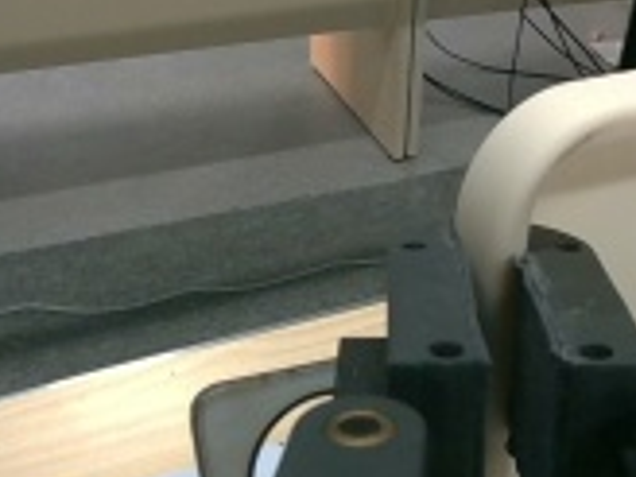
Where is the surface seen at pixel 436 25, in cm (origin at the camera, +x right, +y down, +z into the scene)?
(36.7, -65.3, 255.2)

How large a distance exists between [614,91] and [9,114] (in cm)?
220.1

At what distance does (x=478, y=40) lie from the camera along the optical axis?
246.9cm

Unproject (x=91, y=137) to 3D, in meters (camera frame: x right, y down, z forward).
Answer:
(-0.523, -0.237, 2.046)

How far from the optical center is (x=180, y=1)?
158.5 centimetres

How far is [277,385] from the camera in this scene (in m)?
0.249

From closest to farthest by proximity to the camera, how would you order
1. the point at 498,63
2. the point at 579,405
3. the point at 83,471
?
1. the point at 579,405
2. the point at 83,471
3. the point at 498,63

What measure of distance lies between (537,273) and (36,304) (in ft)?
5.128

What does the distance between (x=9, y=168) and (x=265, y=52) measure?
80.7 centimetres

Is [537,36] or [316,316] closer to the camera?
[316,316]

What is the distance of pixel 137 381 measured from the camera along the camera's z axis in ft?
1.541

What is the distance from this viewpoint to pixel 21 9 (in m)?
1.513

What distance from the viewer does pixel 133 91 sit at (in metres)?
2.243

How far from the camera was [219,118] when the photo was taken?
2115 millimetres

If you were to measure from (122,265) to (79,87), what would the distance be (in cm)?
81.2

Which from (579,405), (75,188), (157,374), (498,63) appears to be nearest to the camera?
(579,405)

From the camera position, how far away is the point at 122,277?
1.614m

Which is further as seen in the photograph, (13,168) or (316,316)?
(13,168)

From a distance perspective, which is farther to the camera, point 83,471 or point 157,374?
point 157,374

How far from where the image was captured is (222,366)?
1.569ft

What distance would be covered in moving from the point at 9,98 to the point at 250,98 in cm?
60.5

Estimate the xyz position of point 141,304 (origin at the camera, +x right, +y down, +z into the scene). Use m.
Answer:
(-0.309, 0.118, 1.550)

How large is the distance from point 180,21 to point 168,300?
0.520 m
